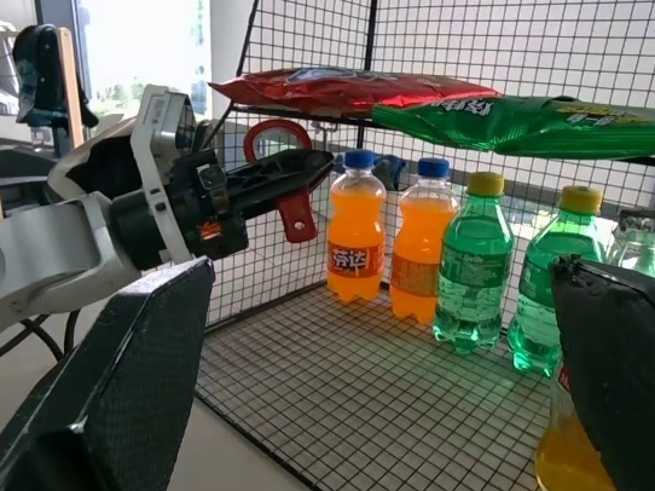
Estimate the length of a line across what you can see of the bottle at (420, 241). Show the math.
Physical size ≈ 15.5 cm
Edges: (403, 317), (439, 160)
Size in pixels = sqrt((439 - 403)^2 + (317 - 160)^2) = 161 px
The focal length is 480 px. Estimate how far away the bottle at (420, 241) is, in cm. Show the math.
Distance = focal length * physical size / size in pixels = 480 * 15.5 / 161 = 46.2 cm
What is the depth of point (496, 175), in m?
0.395
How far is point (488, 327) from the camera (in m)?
0.410
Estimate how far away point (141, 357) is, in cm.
6.7
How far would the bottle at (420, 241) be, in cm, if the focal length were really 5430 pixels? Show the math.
Distance = focal length * physical size / size in pixels = 5430 * 15.5 / 161 = 522.8 cm
